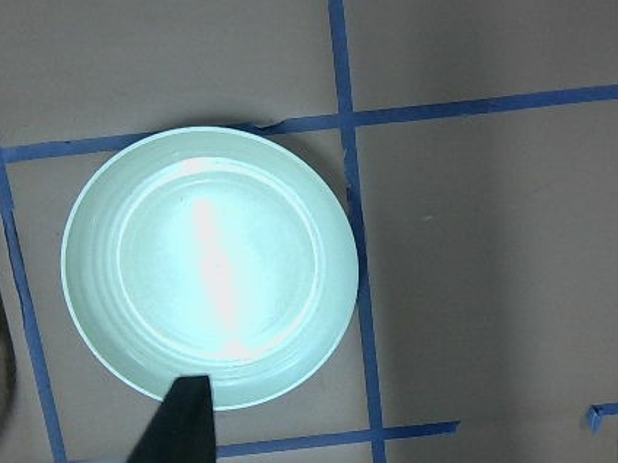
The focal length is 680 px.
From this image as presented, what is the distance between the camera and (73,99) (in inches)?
18.34

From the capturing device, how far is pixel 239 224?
1.554ft

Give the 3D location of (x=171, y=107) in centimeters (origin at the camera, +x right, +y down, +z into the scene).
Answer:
(-9.1, -8.3, 46.4)

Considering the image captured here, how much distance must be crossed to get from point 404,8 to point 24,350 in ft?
1.180

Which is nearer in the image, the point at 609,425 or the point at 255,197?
the point at 255,197

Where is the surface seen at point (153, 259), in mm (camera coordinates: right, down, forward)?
(-106, 20, 481)

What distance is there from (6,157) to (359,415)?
12.08 inches

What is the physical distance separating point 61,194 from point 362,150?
0.679 feet

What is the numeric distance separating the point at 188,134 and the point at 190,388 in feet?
1.075

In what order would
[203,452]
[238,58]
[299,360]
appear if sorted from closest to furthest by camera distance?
[203,452]
[238,58]
[299,360]

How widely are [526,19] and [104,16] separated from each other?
27.6 centimetres

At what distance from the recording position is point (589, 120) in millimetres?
452

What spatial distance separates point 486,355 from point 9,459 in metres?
0.364

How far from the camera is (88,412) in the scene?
0.520 meters

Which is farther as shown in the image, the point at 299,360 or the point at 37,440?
the point at 37,440

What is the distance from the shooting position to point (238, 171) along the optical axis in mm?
461

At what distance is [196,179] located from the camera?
0.466 meters

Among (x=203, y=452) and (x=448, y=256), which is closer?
(x=203, y=452)

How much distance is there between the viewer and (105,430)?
52.2cm

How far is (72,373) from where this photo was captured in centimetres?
51.3

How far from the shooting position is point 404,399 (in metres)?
0.506

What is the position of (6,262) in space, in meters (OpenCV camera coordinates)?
(-0.210, 0.022, 0.495)

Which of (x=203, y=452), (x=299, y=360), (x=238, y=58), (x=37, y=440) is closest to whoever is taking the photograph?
(x=203, y=452)
